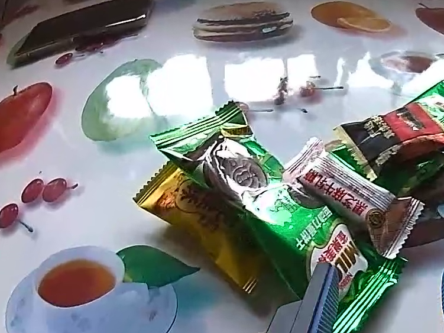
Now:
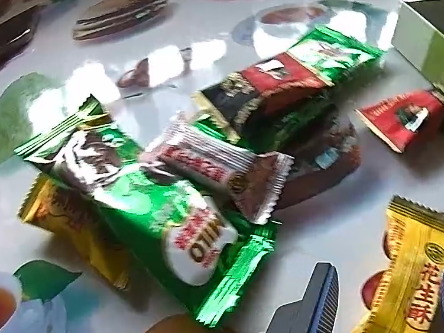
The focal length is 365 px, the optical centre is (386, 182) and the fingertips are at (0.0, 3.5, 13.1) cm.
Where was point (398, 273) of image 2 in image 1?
out of view
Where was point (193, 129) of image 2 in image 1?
[335, 160]
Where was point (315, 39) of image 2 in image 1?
[440, 94]
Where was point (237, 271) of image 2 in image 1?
[365, 297]
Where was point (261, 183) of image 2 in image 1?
[395, 222]
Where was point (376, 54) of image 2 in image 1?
out of view
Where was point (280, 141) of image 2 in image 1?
[411, 186]
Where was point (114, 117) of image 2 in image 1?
[251, 129]
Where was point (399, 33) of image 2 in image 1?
out of view
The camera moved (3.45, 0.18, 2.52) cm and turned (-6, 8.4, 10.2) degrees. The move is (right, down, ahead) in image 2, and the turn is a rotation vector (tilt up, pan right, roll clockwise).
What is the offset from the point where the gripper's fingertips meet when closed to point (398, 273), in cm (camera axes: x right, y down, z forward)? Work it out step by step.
Same point in image 1: out of view, so can't triangulate
Depth ~ 13.4 cm
Right of the camera = (x - centre x) * depth / focal length = (398 - 386) * 13.4 / 365 = 0.4 cm
Down from the camera = (y - centre y) * depth / focal length = (273 - 182) * 13.4 / 365 = 3.3 cm
Offset = (right, down, depth) - fingertips = (0.4, 3.3, 13.4) - (0.0, 3.5, 13.1) = (0.4, -0.2, 0.3) cm
Is that point where the fingertips would close? yes
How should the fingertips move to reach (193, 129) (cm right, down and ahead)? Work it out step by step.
Same point in image 1: (335, 160)
Lens distortion: too large to triangulate
Depth ~ 15.1 cm
Right of the camera ~ -9.0 cm
Down from the camera ~ -2.5 cm
Offset = (right, down, depth) - fingertips = (-9.0, -2.5, 15.1) - (0.0, 3.5, 13.1) = (-9.0, -6.0, 2.0) cm
Is that point where the fingertips would close? no
